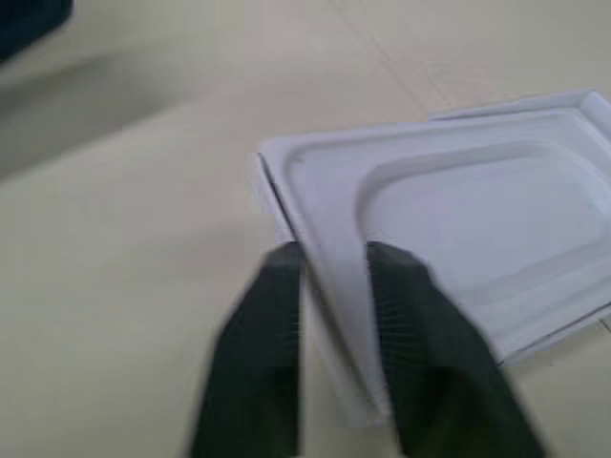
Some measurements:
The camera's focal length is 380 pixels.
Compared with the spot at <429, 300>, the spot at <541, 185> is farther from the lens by 8.2 cm.
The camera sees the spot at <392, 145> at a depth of 13.8 cm.
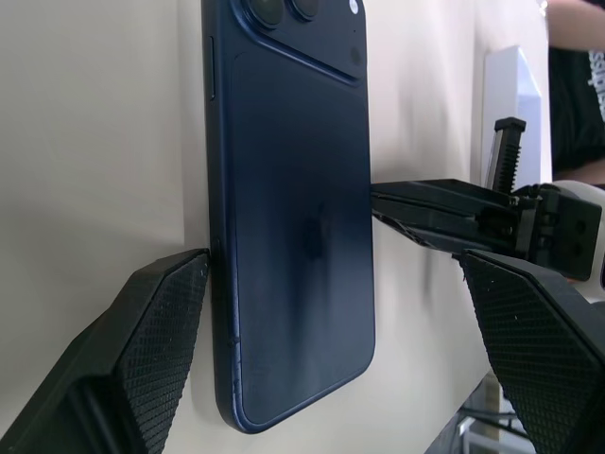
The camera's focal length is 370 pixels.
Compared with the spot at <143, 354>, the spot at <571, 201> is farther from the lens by 9.9 cm.
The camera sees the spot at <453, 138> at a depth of 25.8 cm.
